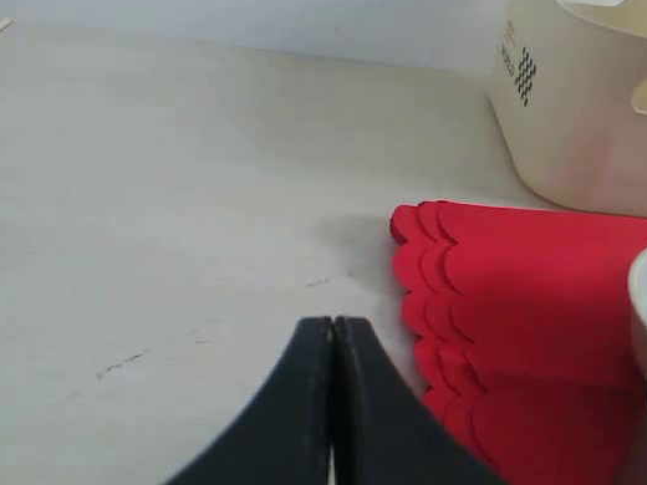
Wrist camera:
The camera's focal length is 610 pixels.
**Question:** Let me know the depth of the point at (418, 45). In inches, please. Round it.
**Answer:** Its depth is about 25 inches.

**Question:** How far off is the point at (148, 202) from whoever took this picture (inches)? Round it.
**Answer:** The camera is 17 inches from the point at (148, 202).

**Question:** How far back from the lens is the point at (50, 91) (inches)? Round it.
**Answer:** About 21 inches from the camera.

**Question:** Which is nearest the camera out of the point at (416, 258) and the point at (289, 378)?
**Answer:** The point at (289, 378) is nearer the lens.

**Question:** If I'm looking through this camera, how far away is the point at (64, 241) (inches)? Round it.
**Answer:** Around 15 inches.

